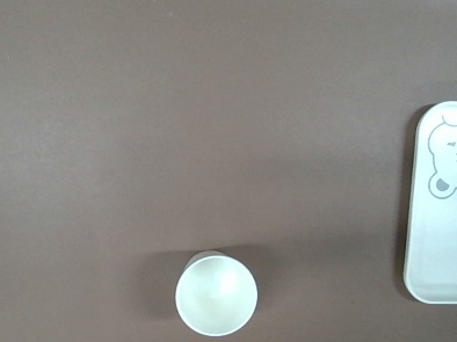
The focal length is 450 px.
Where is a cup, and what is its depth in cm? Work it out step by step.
Position in the image: (216, 288)
Edge pixels: (198, 332), (234, 259)
Size in pixels = √((234 − 198)² + (332 − 259)²) = 81 px
True size ≈ 7.9 cm
Distance from the camera = focal length × true size / size in pixels = 450 × 7.9 / 81 = 43.9 cm
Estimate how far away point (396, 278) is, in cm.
50.7
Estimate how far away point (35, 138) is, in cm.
48.2
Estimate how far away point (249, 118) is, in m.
0.482
